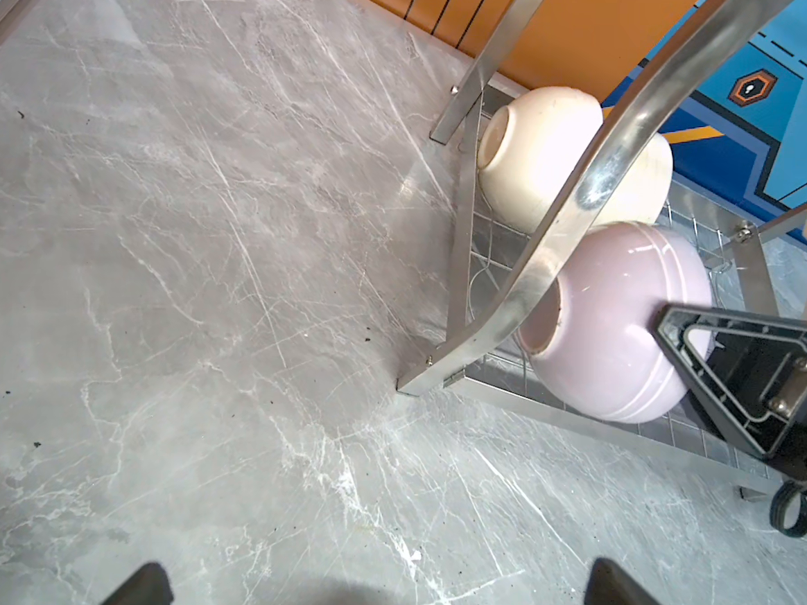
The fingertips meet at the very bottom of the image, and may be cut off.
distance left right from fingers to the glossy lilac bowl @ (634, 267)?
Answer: 13.0 centimetres right
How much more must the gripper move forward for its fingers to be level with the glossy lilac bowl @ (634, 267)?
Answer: Approx. 16.5 centimetres
